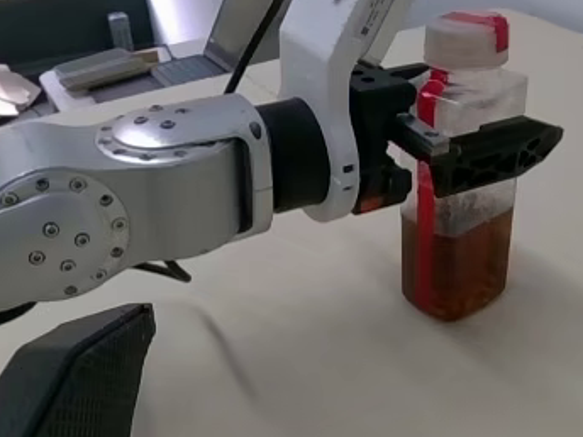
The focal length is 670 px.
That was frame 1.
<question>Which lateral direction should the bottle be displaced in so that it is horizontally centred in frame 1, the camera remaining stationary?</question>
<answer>left</answer>
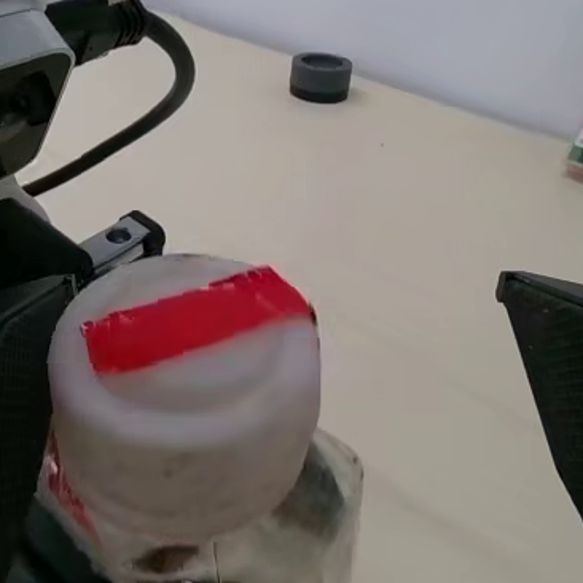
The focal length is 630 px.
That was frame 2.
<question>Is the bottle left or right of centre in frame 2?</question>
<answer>left</answer>
